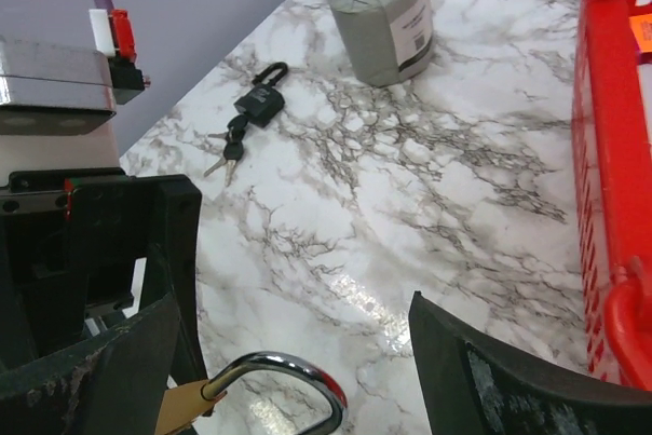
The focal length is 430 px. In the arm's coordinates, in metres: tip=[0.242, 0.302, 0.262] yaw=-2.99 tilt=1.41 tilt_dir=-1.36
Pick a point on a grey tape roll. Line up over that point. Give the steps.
Grey tape roll: pixel (386, 28)
Where the gripper would land: (403, 418)
Gap right in the picture ≈ 0.043 m (measured parallel to the ground, though from here the point appears left of the landing spot)
Gap up in the picture ≈ 0.370 m
Picture right, in the arm's axes = (cos(yaw), sin(yaw)) = (cos(-2.99), sin(-2.99)) = (-0.989, -0.151)
Picture up, in the arm's axes = (-sin(yaw), cos(yaw)) = (0.151, -0.989)
Move = gap right · picture right + gap up · picture up = 0.043 · (-0.989, -0.151) + 0.370 · (0.151, -0.989) = (0.013, -0.372) m
Target = tip + move = (0.242, 0.302) + (0.013, -0.372) = (0.255, -0.070) m
Distance to move = √(0.013² + (-0.372)²) = 0.372 m
Lined up before moving (within 0.02 m)? 0.372 ≥ 0.02, so no
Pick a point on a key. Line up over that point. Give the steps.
Key: pixel (233, 150)
Where the gripper would land: (403, 418)
Gap right in the picture ≈ -0.176 m
Gap up in the picture ≈ 0.338 m
Picture right, in the arm's axes = (cos(yaw), sin(yaw)) = (cos(-2.99), sin(-2.99)) = (-0.989, -0.151)
Picture up, in the arm's axes = (-sin(yaw), cos(yaw)) = (0.151, -0.989)
Move = gap right · picture right + gap up · picture up = -0.176 · (-0.989, -0.151) + 0.338 · (0.151, -0.989) = (0.225, -0.308) m
Target = tip + move = (0.242, 0.302) + (0.225, -0.308) = (0.467, -0.006) m
Distance to move = √(0.225² + (-0.308)²) = 0.381 m
Lined up before moving (within 0.02 m)? 0.381 ≥ 0.02, so no
